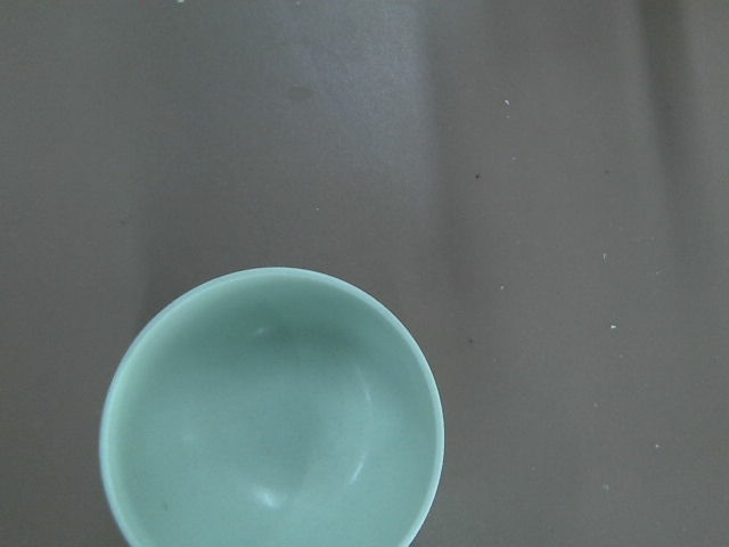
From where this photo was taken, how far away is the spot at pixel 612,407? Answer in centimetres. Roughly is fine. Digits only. 27
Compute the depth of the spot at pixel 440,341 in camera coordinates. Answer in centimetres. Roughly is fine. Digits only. 27
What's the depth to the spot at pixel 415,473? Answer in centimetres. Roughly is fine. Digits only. 22
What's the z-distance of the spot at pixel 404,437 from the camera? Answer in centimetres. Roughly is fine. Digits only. 23
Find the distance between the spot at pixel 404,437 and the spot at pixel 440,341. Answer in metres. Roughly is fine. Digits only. 0.06
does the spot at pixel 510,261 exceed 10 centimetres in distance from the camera Yes
